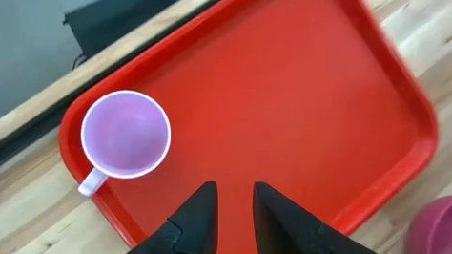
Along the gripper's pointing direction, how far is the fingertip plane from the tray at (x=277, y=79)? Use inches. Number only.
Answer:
13
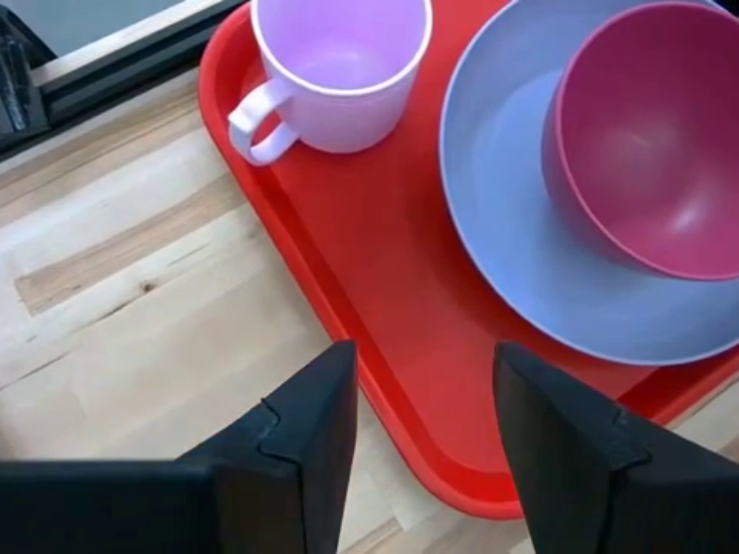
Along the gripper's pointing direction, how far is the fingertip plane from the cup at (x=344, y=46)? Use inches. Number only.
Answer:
10
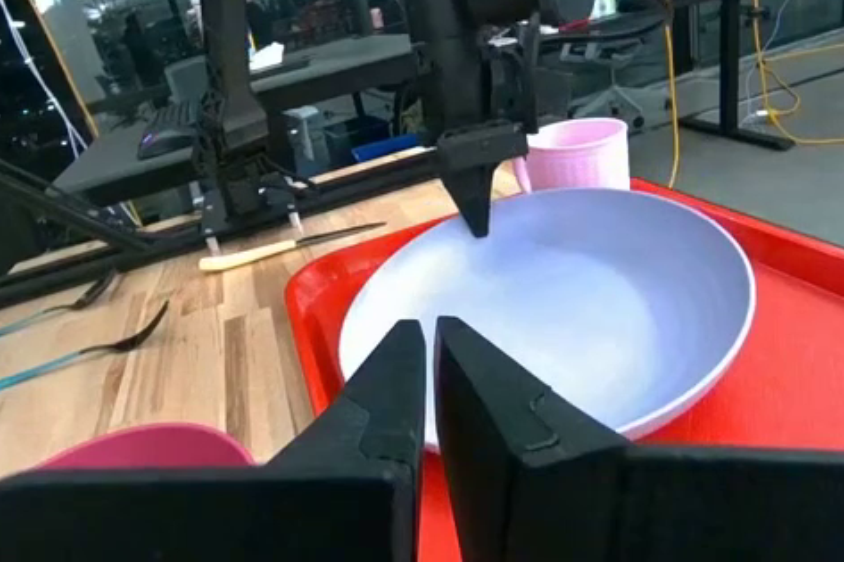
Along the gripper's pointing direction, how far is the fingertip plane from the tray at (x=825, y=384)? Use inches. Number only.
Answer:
6
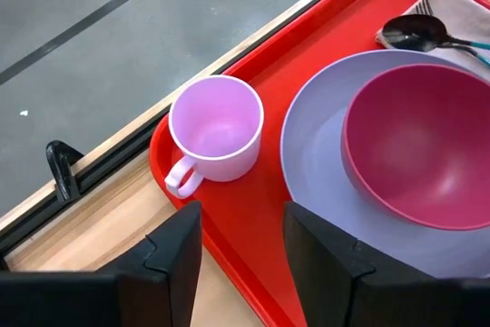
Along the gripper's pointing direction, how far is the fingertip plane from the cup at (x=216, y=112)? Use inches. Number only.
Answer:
9
